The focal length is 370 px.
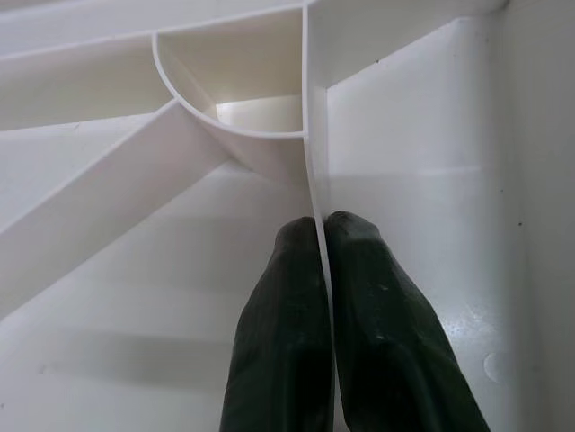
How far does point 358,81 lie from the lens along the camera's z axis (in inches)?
4.67

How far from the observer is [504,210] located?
0.10 metres

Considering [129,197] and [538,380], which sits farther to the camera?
[129,197]

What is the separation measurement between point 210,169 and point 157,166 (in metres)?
0.02

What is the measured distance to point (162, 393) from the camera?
109 mm

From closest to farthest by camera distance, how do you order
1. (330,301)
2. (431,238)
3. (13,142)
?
(330,301) → (431,238) → (13,142)

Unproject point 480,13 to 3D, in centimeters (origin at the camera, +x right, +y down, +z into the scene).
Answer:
(5.5, -6.0, 10.7)

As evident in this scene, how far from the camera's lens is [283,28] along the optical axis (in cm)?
8.9

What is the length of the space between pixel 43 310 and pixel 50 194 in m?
0.05

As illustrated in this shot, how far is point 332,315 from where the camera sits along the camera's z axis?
6.9 centimetres

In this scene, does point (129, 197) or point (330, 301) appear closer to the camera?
point (330, 301)

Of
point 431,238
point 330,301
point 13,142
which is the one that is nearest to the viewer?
point 330,301

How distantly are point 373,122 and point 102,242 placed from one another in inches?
3.95

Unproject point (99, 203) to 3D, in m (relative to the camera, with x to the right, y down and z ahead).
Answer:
(-0.060, -0.004, 0.113)

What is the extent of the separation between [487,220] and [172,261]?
96 mm

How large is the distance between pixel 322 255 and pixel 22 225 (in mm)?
93

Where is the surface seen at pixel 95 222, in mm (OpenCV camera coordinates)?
(-64, 2, 119)

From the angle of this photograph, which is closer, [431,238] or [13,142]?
[431,238]

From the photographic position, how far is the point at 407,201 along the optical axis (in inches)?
4.27

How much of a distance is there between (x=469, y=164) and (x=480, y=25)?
0.04 meters

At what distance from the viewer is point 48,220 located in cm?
10.9

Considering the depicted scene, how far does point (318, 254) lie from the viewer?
7.3cm

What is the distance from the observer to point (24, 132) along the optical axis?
147mm
